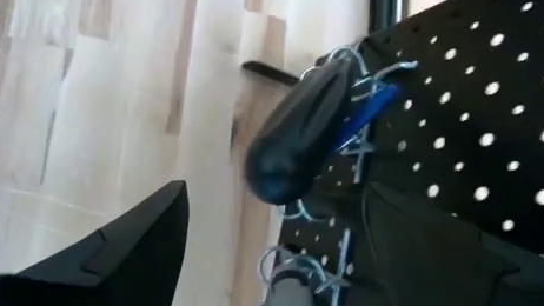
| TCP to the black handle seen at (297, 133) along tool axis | 0.09 meters. |
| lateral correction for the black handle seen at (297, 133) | Right. |
